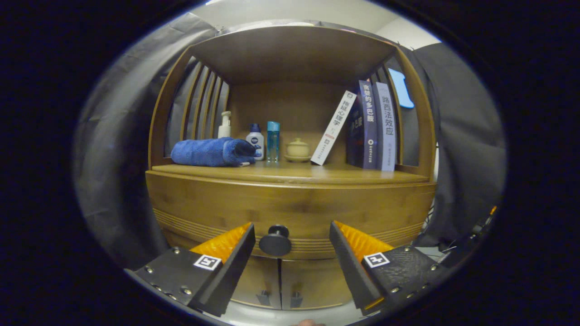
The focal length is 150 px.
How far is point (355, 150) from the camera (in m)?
0.39
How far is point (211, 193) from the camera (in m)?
0.18
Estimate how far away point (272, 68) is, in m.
0.39
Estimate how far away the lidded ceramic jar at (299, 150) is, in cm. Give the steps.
Real size ≈ 7.1 cm
Edge pixels: (286, 150), (310, 150)
Apparent size = 310 - 286 = 24 px
Distance = focal length * real size / apparent size = 150 * 7.1 / 24 = 44.4 cm
